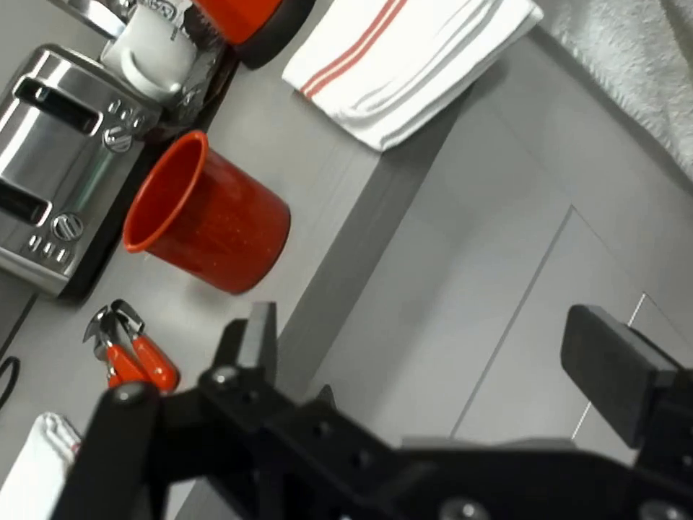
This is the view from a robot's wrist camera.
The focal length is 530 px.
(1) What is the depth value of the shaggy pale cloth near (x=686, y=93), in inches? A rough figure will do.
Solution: Looks like 22 in.
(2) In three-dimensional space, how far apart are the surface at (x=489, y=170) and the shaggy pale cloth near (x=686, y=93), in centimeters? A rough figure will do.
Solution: That's roughly 26 cm.
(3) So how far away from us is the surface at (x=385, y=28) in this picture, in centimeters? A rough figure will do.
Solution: 38 cm from the camera.
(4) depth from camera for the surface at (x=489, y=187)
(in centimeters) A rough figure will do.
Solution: About 46 cm from the camera.
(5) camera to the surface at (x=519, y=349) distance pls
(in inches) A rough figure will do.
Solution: Somewhere near 21 in.
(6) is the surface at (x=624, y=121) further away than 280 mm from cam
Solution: Yes.
